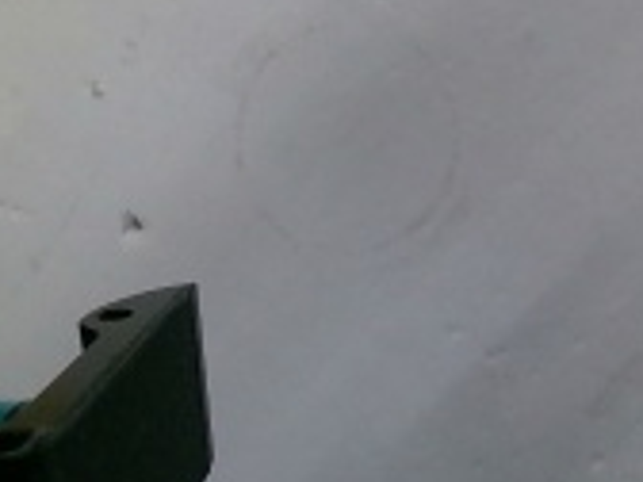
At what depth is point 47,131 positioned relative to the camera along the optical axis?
0.682ft

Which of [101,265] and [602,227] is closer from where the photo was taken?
[602,227]

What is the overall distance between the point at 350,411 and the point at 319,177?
51 mm

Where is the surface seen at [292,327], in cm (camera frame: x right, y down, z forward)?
(-0.6, 1.9, 18.5)

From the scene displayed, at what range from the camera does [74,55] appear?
207 mm

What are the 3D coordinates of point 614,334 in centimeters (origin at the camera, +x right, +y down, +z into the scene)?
(6.0, 1.9, 16.2)

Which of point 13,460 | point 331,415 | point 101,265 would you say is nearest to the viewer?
point 13,460

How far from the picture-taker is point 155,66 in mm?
200

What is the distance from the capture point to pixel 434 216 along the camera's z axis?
0.176m

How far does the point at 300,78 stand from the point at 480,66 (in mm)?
40

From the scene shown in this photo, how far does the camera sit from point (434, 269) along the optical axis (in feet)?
0.574

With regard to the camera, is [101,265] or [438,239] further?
[101,265]

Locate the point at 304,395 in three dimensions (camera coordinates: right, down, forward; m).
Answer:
(-0.003, 0.034, 0.183)

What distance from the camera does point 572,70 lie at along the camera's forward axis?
0.168 metres

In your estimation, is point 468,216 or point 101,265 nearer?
point 468,216

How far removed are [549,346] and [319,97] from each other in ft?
0.240

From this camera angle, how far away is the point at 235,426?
0.188 m

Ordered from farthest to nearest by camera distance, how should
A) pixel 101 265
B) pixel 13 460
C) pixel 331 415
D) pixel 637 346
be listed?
1. pixel 101 265
2. pixel 331 415
3. pixel 637 346
4. pixel 13 460

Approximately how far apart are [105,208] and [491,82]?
0.093m

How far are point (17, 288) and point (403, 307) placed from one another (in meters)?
0.095

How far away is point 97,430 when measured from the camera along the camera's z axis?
0.081 metres

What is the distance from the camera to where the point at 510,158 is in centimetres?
17.1
